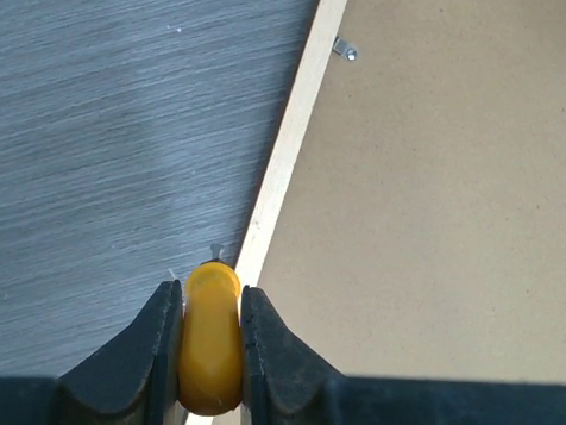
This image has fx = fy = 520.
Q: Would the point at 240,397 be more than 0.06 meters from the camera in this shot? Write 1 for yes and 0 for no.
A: 1
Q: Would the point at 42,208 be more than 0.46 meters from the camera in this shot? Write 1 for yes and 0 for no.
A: 0
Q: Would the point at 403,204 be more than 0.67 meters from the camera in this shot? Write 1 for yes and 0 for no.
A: 0
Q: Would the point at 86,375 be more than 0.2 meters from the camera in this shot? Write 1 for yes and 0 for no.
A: 0
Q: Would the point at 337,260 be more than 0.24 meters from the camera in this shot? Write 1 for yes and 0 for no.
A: 1
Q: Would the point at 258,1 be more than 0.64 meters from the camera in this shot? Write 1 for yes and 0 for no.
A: 0
